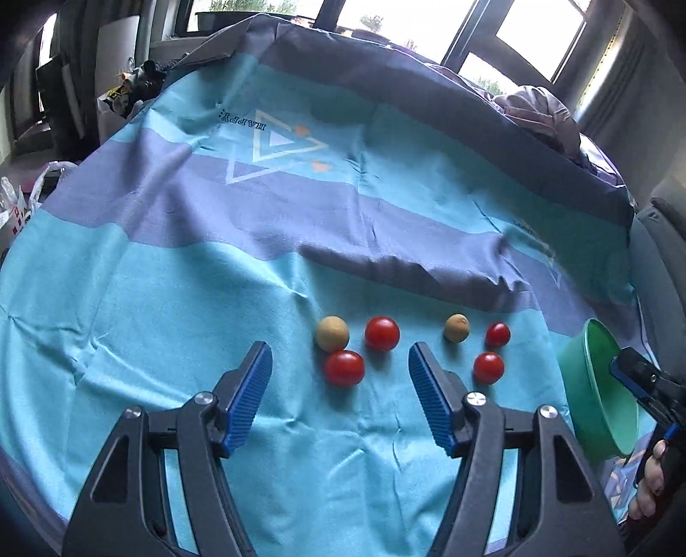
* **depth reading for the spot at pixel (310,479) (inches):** 5.0
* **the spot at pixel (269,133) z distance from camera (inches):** 14.1
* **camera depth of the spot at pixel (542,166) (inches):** 18.6
